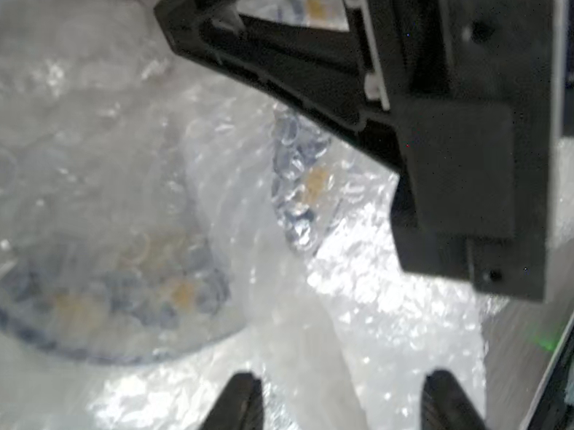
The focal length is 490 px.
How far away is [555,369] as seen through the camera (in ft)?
1.494

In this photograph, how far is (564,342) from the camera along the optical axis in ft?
1.544

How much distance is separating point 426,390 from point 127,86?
9.9 centimetres

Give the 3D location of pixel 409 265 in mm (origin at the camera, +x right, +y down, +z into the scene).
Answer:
(22, 8, 88)

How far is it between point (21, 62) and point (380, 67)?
88mm

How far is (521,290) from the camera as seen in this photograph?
0.249 ft

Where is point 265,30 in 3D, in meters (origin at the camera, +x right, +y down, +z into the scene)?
(-0.005, -0.043, 0.115)

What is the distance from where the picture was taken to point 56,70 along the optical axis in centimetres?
12.1

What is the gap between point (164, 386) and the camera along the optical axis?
15.4 cm

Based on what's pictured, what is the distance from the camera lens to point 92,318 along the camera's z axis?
138 millimetres

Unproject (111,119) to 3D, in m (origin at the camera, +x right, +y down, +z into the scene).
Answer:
(-0.046, -0.024, 0.130)

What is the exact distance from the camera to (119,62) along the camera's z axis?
128 millimetres

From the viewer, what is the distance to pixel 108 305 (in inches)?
5.50

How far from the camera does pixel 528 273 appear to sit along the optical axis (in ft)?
0.239
